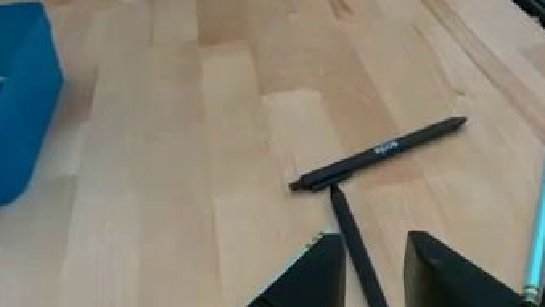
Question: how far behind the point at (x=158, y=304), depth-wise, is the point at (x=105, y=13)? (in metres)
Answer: 0.301 m.

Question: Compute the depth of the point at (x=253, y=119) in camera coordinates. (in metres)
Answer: 0.416 m.

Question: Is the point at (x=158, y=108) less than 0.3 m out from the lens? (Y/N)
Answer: N.

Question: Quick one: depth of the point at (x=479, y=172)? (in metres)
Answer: 0.341 m.

